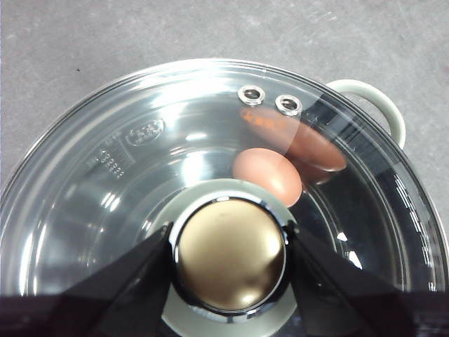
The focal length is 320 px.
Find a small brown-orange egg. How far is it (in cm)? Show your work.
Pixel: (261, 166)
Opposite edges: (238, 155), (301, 190)
Size in pixels = √((301 − 238)² + (190 − 155)²) = 72 px
Actual size ≈ 4.9 cm
Distance = focal length × actual size ÷ size in pixels = 320 × 4.9 ÷ 72 = 21.8 cm
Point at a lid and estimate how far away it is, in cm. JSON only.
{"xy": [175, 126], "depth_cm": 20.6}
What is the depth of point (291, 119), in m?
0.206
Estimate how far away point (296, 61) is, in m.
0.377
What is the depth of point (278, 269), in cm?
10.9
